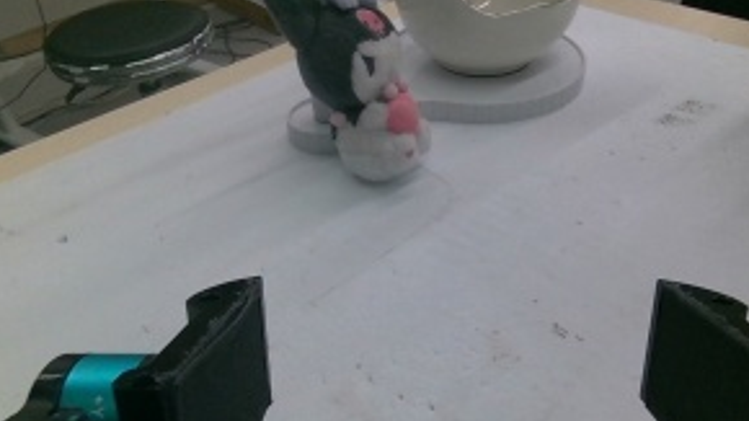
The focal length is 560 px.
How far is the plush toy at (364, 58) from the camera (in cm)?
31.6
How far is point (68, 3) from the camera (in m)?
1.600
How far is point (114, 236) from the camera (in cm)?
32.4
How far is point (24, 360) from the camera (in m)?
0.261
